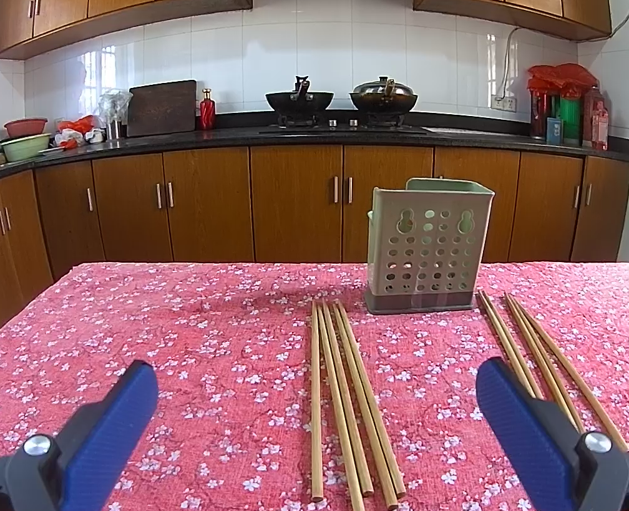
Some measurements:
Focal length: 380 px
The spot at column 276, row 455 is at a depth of 23 centimetres.
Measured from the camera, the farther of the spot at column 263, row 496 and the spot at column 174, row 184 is the spot at column 174, row 184.
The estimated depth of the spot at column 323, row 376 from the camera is 31 centimetres.
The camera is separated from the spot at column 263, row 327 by 39 centimetres.
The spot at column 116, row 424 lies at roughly 8 centimetres from the camera.
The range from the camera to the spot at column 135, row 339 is 35 centimetres.
